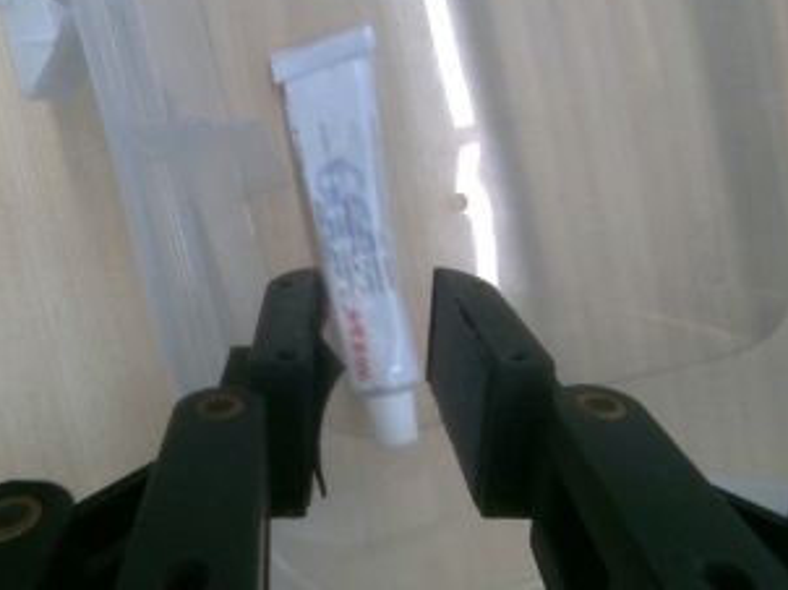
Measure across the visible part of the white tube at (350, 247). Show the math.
Actual span ≈ 12.5 cm
Opposite edges: (322, 43), (376, 433)
Span in the image = √((376 − 322)² + (433 − 43)²) = 394 px
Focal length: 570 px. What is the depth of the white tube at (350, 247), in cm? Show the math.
Distance = focal length × actual span ÷ span in the image = 570 × 12.5 ÷ 394 = 18.1 cm
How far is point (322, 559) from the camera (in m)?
0.202
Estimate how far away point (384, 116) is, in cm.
18.9
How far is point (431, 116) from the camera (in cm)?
18.9
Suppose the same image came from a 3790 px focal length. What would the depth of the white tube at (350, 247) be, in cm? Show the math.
Distance = focal length × actual span ÷ span in the image = 3790 × 12.5 ÷ 394 = 120.2 cm
